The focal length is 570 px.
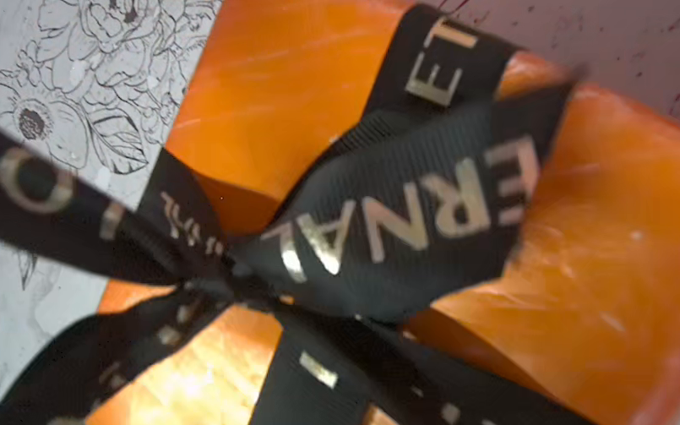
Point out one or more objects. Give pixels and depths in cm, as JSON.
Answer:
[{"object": "orange box", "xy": [626, 264], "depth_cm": 9.4}, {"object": "black ribbon", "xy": [387, 212], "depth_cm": 8.8}]

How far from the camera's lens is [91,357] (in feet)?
0.34

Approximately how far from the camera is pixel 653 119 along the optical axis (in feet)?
0.32

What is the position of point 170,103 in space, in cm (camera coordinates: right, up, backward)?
(-7.7, 4.6, -26.8)

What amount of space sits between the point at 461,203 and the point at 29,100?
305 mm

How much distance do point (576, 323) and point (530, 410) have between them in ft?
0.05

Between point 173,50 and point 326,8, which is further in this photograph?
point 173,50

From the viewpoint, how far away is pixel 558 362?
0.10m

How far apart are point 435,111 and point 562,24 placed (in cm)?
9.5

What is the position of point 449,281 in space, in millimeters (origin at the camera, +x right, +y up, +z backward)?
(17, -10, -86)

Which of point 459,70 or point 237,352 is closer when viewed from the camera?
point 459,70

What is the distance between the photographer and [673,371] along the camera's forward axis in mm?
90

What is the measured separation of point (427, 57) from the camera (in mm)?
115

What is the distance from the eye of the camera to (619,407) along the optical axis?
93 mm

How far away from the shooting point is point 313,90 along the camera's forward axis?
0.13 m

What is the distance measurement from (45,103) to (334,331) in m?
0.27

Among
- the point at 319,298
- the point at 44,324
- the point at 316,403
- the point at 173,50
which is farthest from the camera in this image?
the point at 44,324

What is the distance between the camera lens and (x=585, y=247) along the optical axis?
0.10 metres
